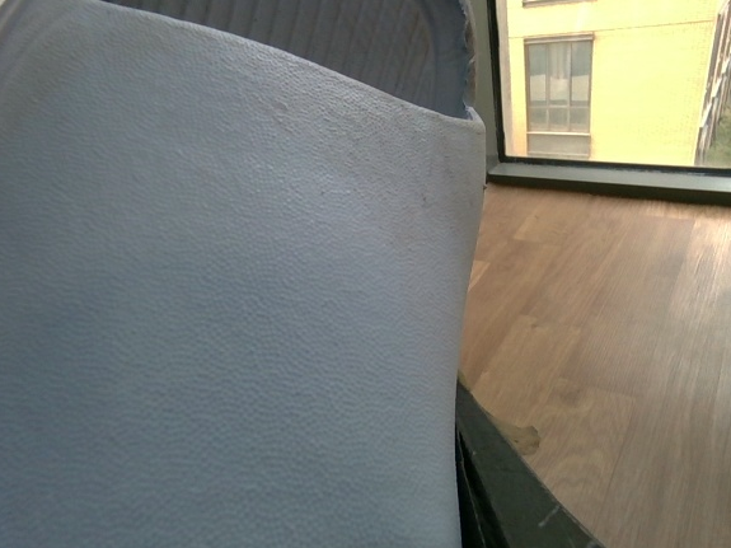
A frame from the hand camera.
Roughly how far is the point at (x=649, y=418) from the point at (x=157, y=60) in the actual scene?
76.7 centimetres

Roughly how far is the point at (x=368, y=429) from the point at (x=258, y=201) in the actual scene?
3.3 centimetres

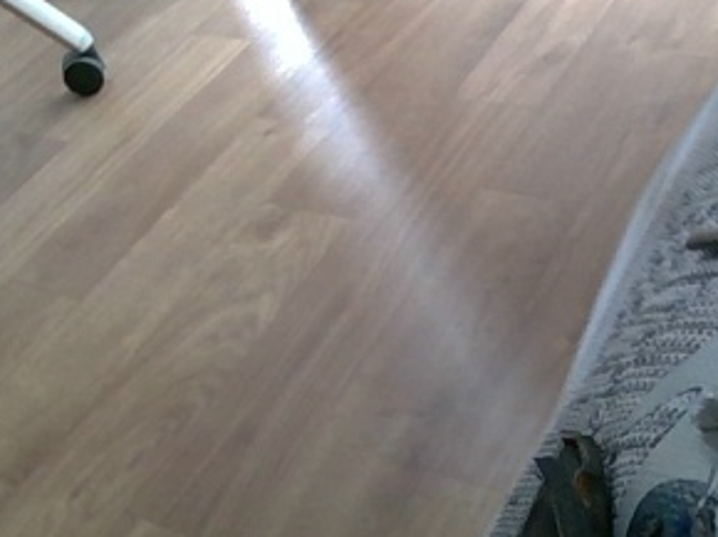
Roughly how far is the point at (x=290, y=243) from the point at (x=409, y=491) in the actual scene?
34.5 centimetres

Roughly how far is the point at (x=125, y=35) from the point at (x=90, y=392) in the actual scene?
71.5 centimetres

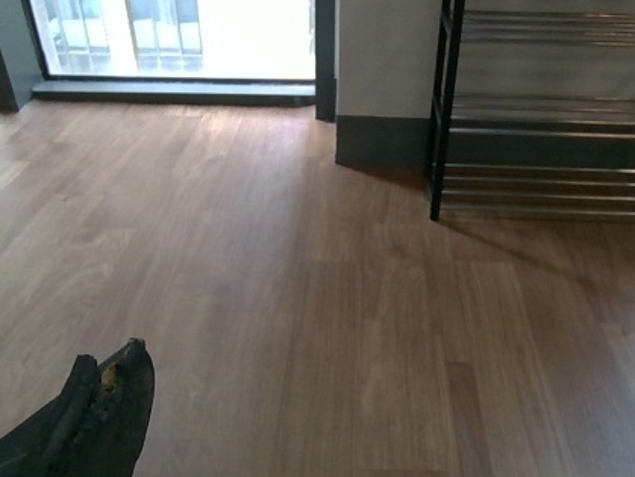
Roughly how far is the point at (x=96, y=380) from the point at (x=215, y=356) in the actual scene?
76.8 centimetres

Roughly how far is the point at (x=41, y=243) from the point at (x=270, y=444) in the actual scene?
59.7 centimetres

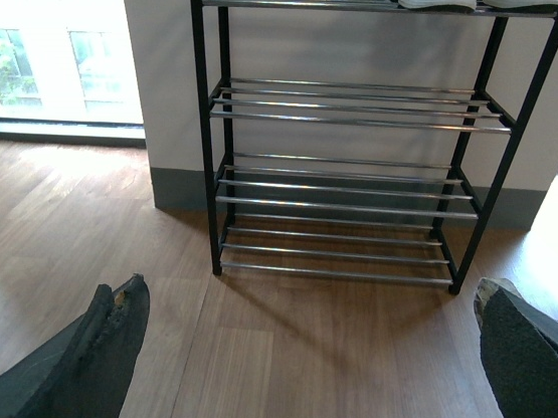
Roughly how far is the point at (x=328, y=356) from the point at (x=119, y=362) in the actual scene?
65.5 centimetres

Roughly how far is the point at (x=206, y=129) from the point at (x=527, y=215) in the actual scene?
82.3 centimetres

